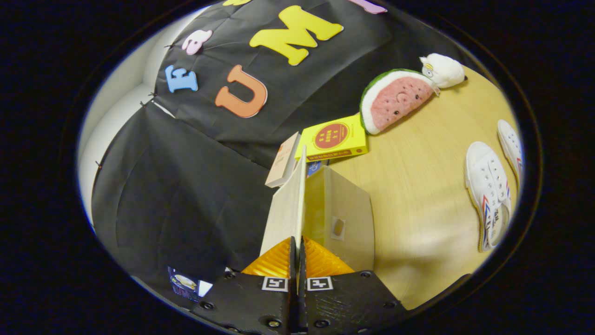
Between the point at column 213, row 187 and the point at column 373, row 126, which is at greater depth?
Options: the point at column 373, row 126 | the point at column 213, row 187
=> the point at column 213, row 187
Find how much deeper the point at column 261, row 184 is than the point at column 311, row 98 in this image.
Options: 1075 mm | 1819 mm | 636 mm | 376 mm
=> 376 mm
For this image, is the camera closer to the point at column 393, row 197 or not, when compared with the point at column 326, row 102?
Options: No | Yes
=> Yes
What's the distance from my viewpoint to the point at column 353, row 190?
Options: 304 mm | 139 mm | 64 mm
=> 304 mm
